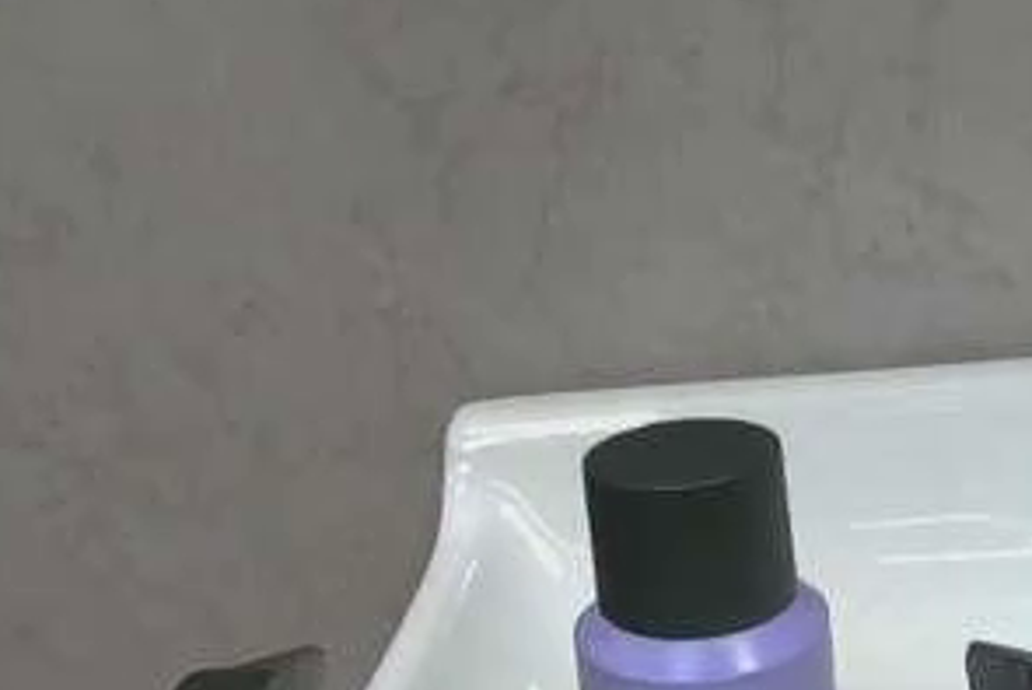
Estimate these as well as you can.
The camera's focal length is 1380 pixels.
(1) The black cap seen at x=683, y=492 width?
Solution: 0.032 meters
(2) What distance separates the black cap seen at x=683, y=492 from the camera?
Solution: 0.216 meters
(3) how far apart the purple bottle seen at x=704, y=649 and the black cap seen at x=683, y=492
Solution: 0.025 meters
